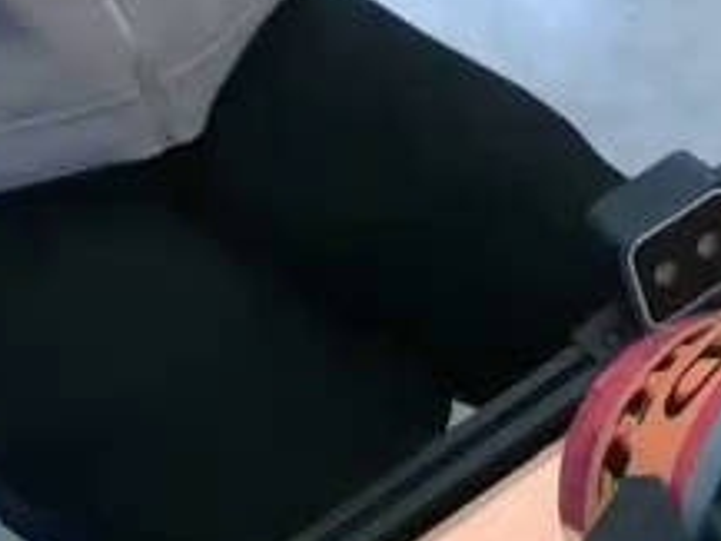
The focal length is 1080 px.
So how far away from us is the point at (184,429) in this picture in metres? Format: JSON Answer: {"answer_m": 0.643}
Can you estimate how far the point at (194,479) is from the point at (184,429) in metres? Format: JSON Answer: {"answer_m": 0.029}
I'm checking: the point at (310,486) further than 0.3 m from the camera? Format: JSON Answer: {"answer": true}
Compute the depth of the point at (400,396) in camera coordinates. Use metres. Format: JSON Answer: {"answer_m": 0.659}
What's the straight distance from the point at (506,200) over to the point at (197,516) in metres? Format: JSON Answer: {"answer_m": 0.258}
For this image, determine the depth of the point at (194,479). Use metres. Format: JSON Answer: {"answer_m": 0.638}
